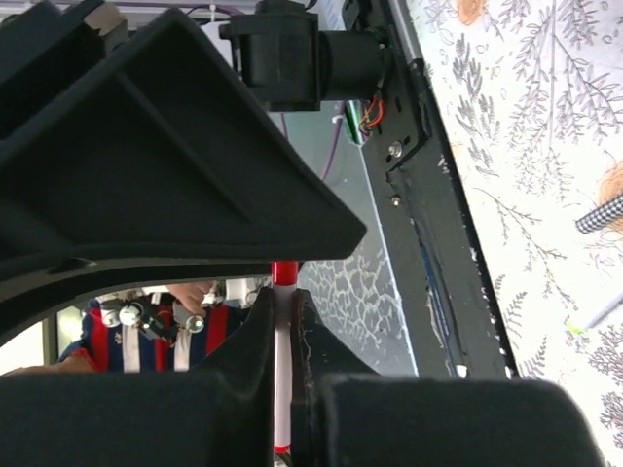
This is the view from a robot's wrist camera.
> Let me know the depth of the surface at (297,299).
4.8 inches.
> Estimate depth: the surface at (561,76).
9.6 inches.
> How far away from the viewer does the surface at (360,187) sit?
19.2 inches.
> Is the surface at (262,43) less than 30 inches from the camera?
Yes.
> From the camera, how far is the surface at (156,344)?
40.8 inches.
